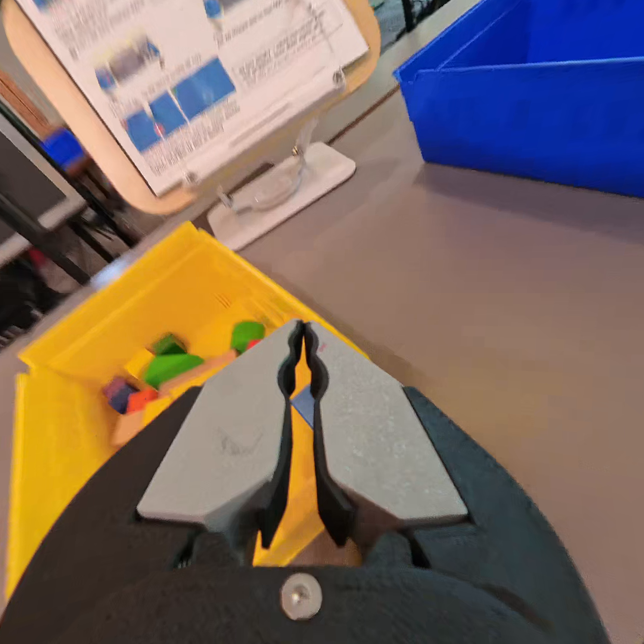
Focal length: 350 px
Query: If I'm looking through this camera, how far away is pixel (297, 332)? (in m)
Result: 0.123 m, roughly.
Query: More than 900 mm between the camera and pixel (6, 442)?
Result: no
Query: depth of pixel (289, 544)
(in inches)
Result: Roughly 7.3 in from the viewpoint.
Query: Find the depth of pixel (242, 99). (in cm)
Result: Maybe 39.8 cm.
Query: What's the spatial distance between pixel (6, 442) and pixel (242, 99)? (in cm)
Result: 51.1 cm or so.
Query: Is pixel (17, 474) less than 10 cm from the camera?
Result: no
